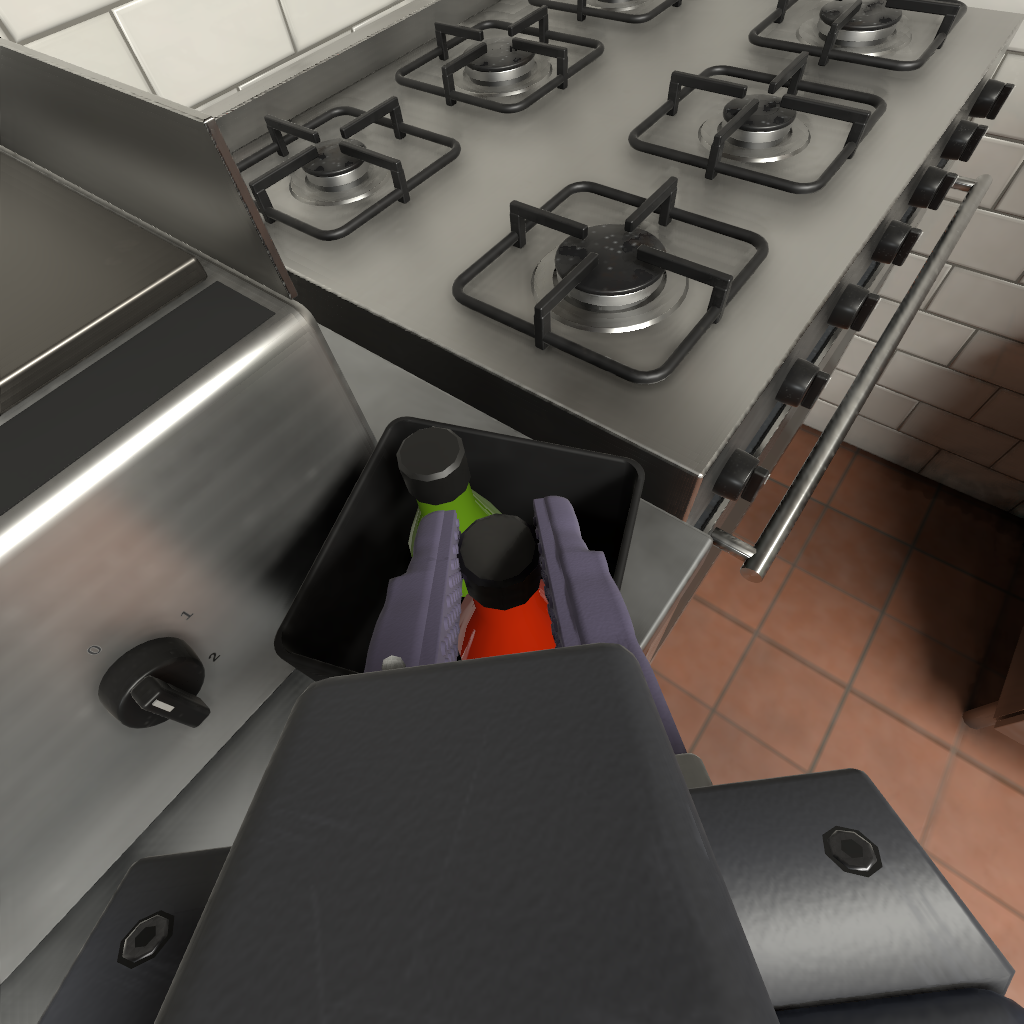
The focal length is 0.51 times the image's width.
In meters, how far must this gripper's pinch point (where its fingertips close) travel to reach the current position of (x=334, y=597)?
0.08

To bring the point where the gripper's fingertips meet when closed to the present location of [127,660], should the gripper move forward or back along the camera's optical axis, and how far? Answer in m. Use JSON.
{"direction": "forward", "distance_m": 0.034}

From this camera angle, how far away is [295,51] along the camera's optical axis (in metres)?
0.72

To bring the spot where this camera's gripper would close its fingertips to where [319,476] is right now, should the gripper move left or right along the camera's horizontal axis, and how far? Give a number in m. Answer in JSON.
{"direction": "left", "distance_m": 0.082}

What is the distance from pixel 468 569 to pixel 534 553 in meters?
0.02

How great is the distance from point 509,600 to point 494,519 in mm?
23

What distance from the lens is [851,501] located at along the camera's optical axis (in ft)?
4.42

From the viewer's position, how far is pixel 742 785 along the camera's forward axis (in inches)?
2.32

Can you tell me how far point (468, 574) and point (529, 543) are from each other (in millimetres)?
19

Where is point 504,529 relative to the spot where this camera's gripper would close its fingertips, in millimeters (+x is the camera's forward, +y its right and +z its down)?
(-15, 2, 0)

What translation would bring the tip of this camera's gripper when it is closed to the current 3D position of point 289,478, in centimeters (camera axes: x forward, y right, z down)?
(6.3, -9.0, -1.9)

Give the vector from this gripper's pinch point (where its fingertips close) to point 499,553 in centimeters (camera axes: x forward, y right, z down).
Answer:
(-1.9, 0.1, 0.6)

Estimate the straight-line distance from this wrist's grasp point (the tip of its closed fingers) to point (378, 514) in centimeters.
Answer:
7.7

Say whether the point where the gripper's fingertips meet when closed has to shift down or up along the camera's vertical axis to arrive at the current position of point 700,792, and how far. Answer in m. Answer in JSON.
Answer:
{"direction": "down", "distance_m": 0.025}

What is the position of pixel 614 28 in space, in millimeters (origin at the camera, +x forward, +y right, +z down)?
(792, 149, -701)

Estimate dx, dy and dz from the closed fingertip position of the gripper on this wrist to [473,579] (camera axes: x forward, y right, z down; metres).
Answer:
(-0.021, -0.006, 0.013)

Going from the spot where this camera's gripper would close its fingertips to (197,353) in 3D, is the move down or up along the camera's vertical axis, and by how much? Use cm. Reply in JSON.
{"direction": "up", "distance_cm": 6.1}

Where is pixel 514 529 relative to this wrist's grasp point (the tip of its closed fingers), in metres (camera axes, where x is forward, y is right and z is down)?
(-0.015, 0.005, 0.000)

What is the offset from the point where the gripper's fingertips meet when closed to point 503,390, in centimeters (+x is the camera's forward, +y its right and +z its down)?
(28.7, -0.3, -10.6)

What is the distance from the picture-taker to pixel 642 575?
1.048 ft
